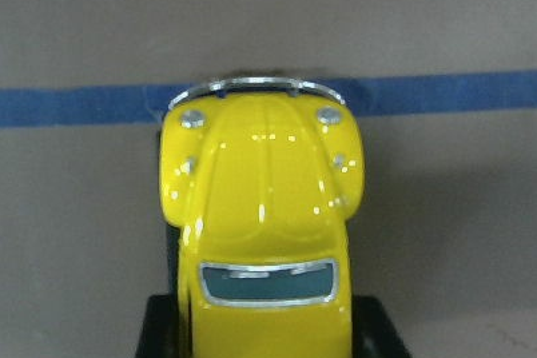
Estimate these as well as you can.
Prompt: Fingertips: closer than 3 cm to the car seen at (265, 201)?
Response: no

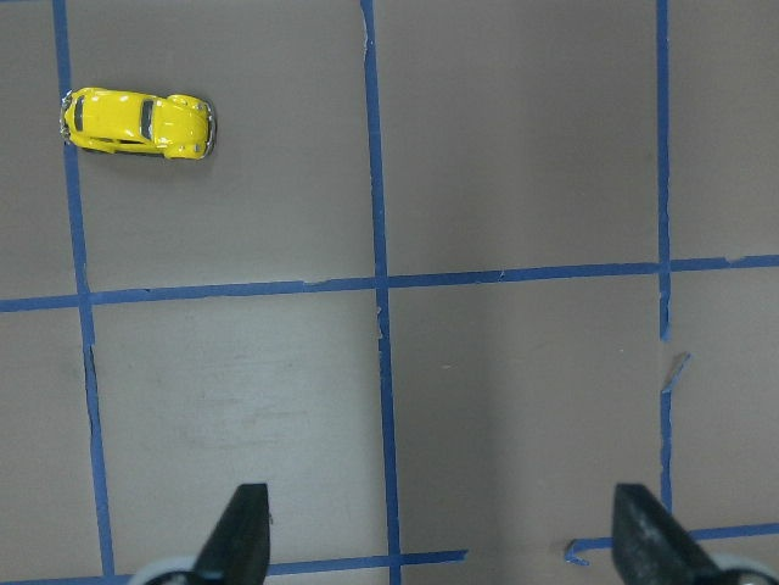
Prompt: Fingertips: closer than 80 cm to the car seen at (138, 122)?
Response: yes

